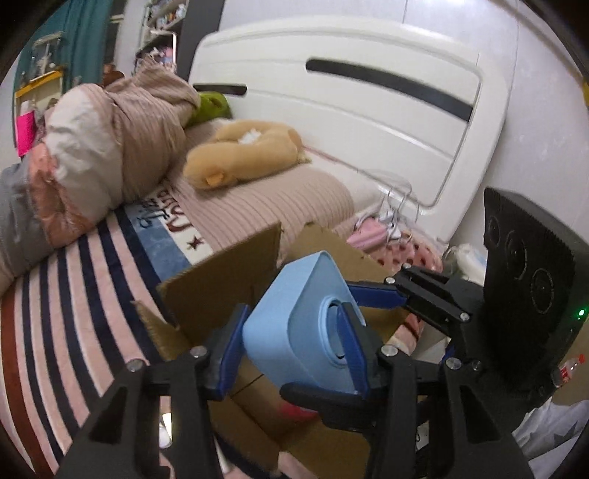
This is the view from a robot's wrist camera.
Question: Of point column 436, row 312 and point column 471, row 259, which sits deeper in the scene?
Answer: Point column 471, row 259.

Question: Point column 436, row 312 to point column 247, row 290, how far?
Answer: 190 mm.

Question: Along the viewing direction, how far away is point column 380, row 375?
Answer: 67 mm.

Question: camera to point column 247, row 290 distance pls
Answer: 244 mm.

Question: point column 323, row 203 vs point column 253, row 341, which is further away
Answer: Point column 323, row 203.

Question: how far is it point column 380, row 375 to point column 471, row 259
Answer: 641 mm.

